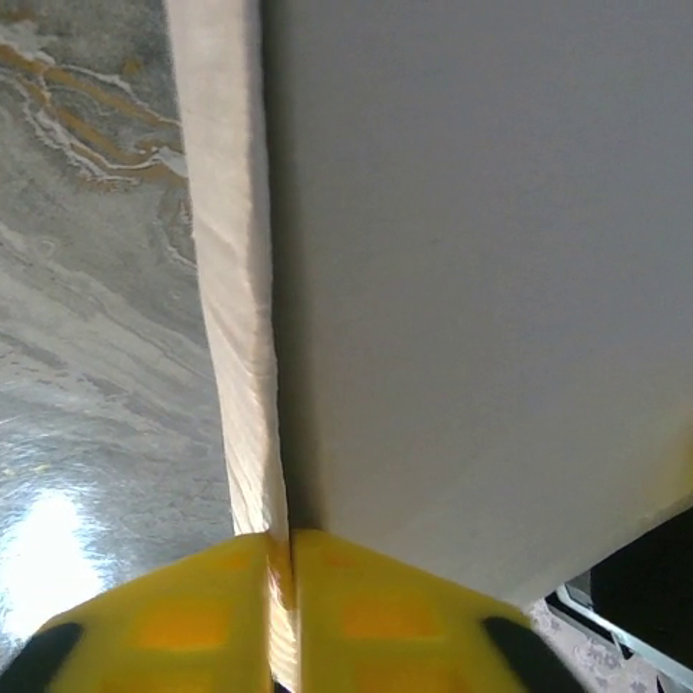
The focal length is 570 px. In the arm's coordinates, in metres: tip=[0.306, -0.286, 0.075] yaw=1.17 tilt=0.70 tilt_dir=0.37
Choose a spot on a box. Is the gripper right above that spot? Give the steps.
Box: pixel (494, 260)
Going straight down, the gripper lands at: (140, 318)
Offset right in the image ≈ 0.064 m
Offset up in the image ≈ 0.016 m
Image right, in the arm's axes = (cos(yaw), sin(yaw)) = (cos(1.17), sin(1.17)) = (0.390, 0.921)
Image up, in the arm's axes = (-sin(yaw), cos(yaw)) = (-0.921, 0.390)
Move = offset right * image right + offset up * image up = 0.064 * (0.390, 0.921) + 0.016 * (-0.921, 0.390) = (0.010, 0.065) m
New position = tip + move = (0.306, -0.286) + (0.010, 0.065) = (0.316, -0.221) m
Distance to move = sqrt(0.010^2 + 0.065^2) = 0.066 m
Lined up (within 0.02 m)? 0.066 >= 0.02, so no
